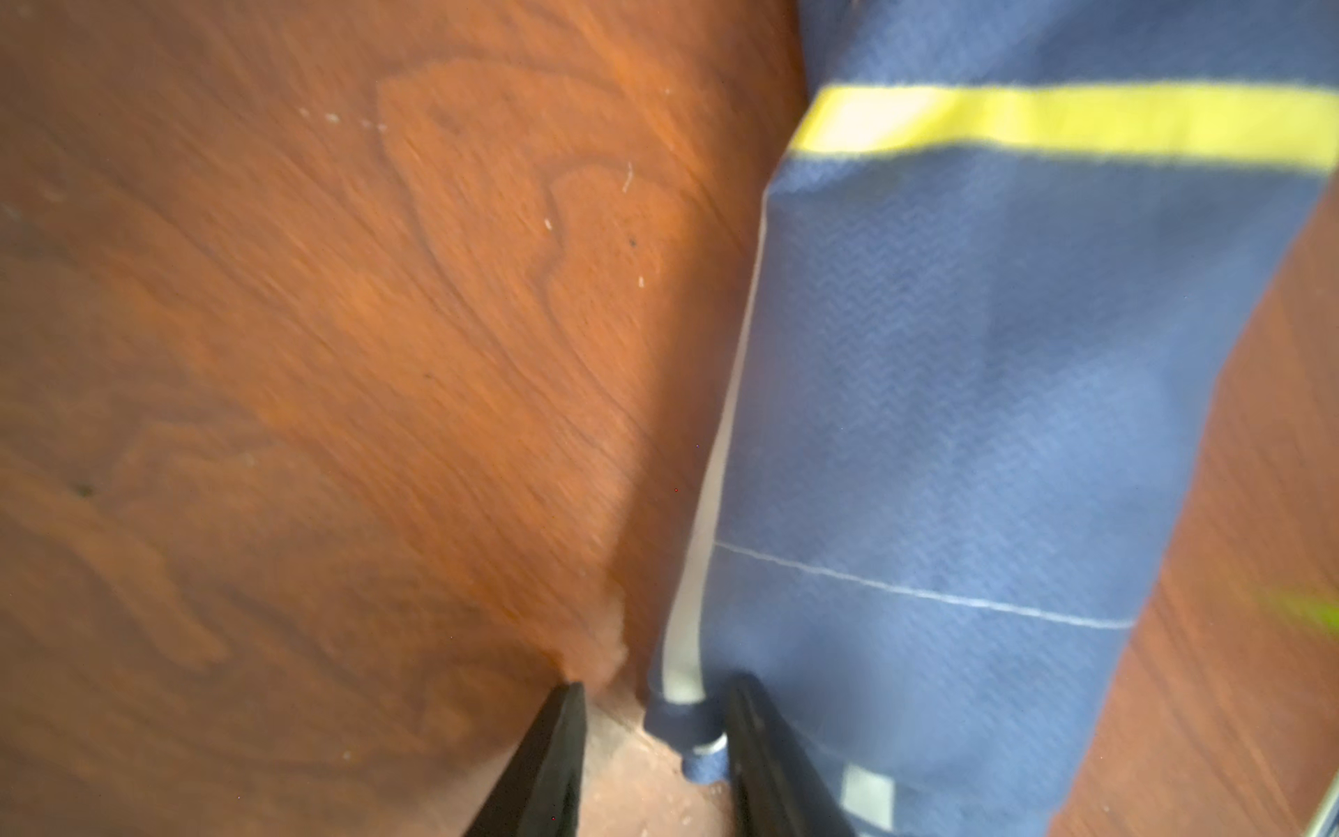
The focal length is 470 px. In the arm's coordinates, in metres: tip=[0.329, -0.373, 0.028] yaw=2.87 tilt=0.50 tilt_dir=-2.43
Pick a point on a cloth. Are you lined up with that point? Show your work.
Cloth: pixel (1048, 181)
Spot straight below the gripper: (663, 688)
Error right in the image ≈ 0.056 m
Error up in the image ≈ 0.087 m
Image right, in the arm's axes = (cos(yaw), sin(yaw)) = (cos(2.87), sin(2.87)) = (-0.963, 0.268)
Image up, in the arm's axes = (-sin(yaw), cos(yaw)) = (-0.268, -0.963)
Move = error right × image right + error up × image up = 0.056 × (-0.963, 0.268) + 0.087 × (-0.268, -0.963) = (-0.077, -0.069) m
Target = tip + move = (0.329, -0.373) + (-0.077, -0.069) = (0.252, -0.442) m
Distance to move = √((-0.077)² + (-0.069)²) = 0.103 m
Lined up (within 0.02 m)? 0.103 ≥ 0.02, so no
